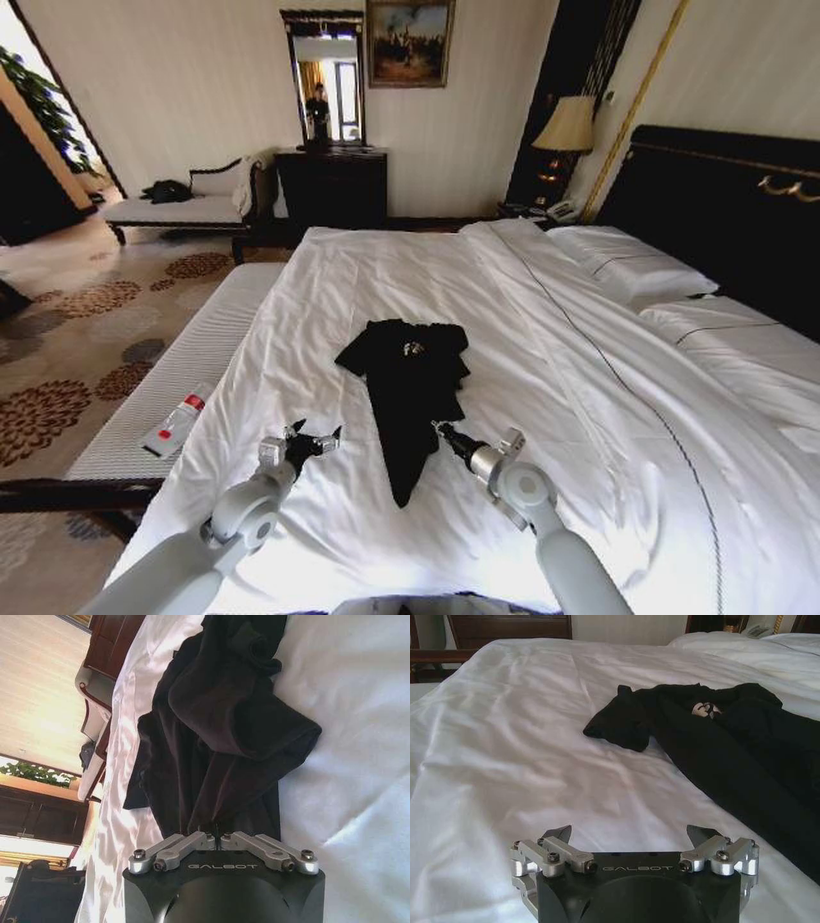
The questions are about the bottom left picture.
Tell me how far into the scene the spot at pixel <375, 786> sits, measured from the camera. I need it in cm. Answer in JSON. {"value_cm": 17.1}
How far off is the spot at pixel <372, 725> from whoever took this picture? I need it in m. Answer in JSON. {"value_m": 0.181}
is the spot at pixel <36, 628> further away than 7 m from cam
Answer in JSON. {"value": false}
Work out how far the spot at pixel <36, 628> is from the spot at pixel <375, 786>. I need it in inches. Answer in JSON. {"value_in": 148.1}
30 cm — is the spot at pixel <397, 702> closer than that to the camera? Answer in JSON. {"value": true}
